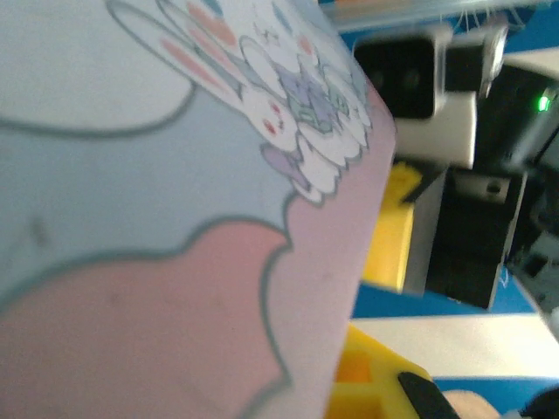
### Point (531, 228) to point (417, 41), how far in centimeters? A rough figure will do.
15 centimeters

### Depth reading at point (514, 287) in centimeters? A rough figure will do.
66 centimeters

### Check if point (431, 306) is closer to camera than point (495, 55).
no

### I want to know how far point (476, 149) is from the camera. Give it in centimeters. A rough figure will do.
22 centimeters

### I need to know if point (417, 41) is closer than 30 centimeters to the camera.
yes

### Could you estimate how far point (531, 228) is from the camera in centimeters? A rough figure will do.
22 centimeters

